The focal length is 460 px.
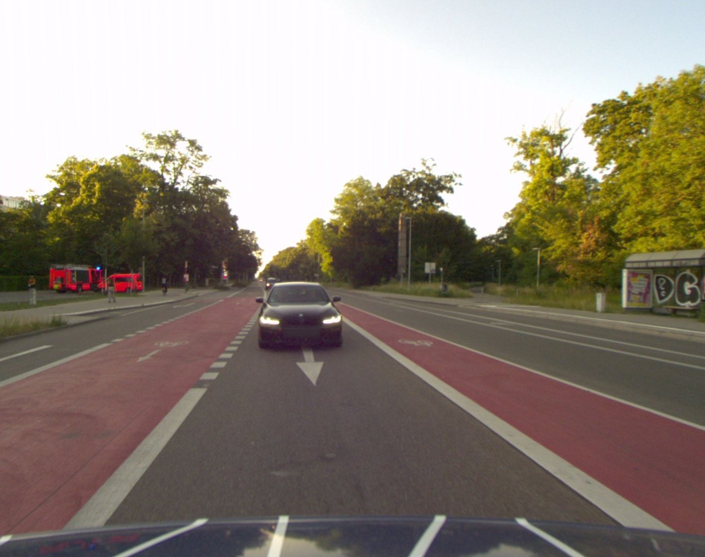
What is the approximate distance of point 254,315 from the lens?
792 inches

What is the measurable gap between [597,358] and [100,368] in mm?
10510

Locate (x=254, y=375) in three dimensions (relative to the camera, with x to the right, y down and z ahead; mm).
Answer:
(-1754, 1679, 7819)

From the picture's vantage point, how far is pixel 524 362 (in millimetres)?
9948

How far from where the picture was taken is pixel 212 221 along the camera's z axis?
195 feet

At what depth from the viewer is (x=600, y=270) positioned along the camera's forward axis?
4165 cm

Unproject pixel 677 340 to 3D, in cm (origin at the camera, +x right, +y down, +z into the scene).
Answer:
(951, 187, 1551)

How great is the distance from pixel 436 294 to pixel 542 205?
20309 millimetres

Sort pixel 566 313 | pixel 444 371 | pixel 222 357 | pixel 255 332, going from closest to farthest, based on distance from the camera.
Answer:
pixel 444 371 < pixel 222 357 < pixel 255 332 < pixel 566 313

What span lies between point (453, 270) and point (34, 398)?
6538 cm

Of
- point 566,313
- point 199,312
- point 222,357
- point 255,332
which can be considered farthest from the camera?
point 566,313

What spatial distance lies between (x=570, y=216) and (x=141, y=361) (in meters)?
42.2

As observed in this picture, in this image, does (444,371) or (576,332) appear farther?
(576,332)

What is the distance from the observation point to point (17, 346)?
36.5 feet

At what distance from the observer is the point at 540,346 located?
41.0ft

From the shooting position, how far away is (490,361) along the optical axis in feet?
31.9

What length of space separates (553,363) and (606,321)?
11.3 metres

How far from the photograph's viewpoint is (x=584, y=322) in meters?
19.7

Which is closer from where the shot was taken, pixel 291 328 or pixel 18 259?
pixel 291 328

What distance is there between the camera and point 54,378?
7.44 meters

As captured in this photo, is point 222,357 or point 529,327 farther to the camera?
point 529,327

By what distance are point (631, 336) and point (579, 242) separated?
26.0 meters

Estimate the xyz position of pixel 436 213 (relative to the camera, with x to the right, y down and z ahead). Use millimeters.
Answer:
(12200, -10084, 74446)
